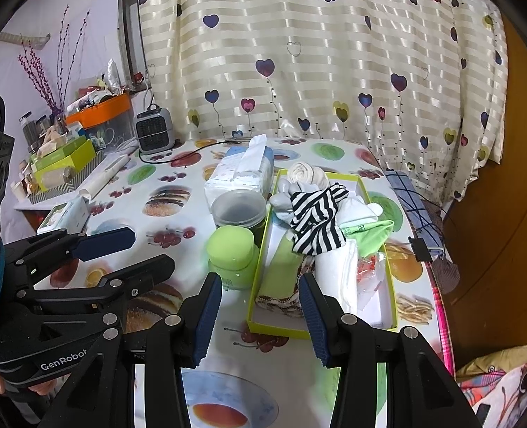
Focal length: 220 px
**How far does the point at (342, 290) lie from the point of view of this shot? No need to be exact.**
19 cm

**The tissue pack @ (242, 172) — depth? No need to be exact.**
29 cm

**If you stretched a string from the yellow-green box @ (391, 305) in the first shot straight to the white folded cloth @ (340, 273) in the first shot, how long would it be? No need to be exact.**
7 cm

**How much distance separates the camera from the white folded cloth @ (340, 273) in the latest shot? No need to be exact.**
20 cm

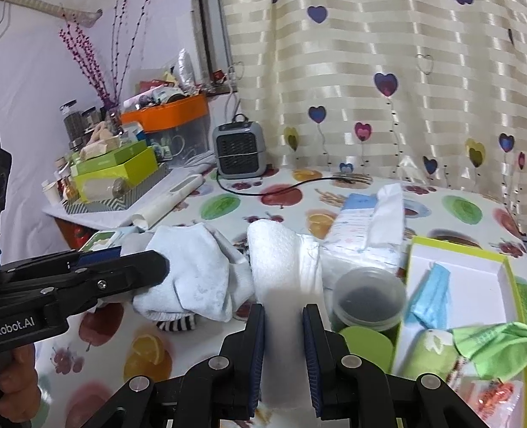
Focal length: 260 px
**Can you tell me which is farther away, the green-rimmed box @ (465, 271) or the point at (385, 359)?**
the green-rimmed box @ (465, 271)

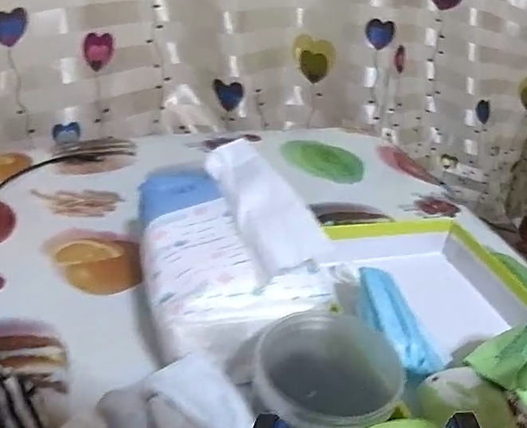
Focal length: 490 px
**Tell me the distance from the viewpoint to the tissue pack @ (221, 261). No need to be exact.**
25 cm

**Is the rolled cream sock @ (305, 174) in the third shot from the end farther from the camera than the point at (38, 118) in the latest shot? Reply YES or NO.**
NO

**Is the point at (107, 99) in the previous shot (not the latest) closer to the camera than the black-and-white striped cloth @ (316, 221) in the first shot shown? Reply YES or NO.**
NO

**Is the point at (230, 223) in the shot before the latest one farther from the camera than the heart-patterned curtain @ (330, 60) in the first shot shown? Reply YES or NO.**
NO

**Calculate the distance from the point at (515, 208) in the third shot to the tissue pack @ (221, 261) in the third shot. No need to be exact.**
98 cm

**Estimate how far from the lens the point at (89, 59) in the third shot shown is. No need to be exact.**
57 cm

